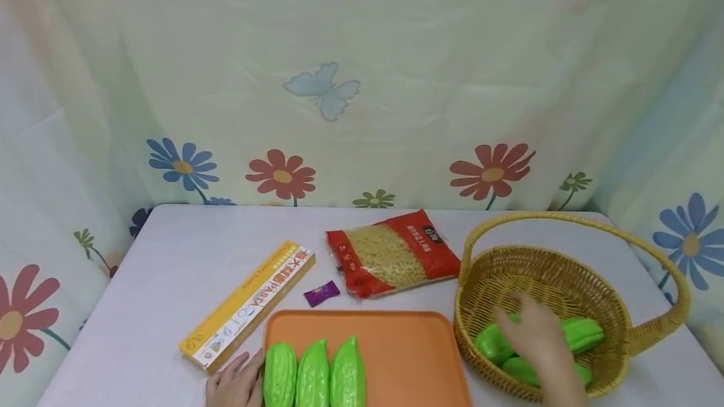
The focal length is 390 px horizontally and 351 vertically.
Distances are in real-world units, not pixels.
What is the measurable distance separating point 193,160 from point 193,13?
0.325 metres

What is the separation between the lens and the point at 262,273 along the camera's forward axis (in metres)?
0.706

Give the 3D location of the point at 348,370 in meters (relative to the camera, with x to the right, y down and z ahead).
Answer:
(-0.021, 0.263, 0.569)

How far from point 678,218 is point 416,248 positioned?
0.433 metres

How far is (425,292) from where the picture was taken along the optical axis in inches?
28.72

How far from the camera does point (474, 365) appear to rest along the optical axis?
1.990ft

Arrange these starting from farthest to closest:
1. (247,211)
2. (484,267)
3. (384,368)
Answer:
(247,211) > (484,267) > (384,368)

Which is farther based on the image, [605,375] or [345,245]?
[345,245]

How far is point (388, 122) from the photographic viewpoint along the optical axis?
71.1cm

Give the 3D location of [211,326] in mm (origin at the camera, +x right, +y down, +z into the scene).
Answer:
(-244, 222, 619)

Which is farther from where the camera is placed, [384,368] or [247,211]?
[247,211]

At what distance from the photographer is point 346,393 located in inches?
21.42

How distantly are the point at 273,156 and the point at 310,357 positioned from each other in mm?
417

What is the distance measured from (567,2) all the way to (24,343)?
0.965 m

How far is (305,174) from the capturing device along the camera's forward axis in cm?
80.6

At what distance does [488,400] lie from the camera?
22.89 inches

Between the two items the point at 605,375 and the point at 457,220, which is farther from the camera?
the point at 457,220

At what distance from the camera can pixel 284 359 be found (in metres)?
0.573

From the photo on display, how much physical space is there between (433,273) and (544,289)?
0.191m

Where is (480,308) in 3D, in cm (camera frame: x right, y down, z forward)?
(19.8, 19.7, 69.9)

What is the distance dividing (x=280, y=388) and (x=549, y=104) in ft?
2.141

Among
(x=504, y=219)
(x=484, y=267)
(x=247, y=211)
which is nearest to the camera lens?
(x=504, y=219)

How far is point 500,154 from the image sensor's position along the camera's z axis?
76.4cm
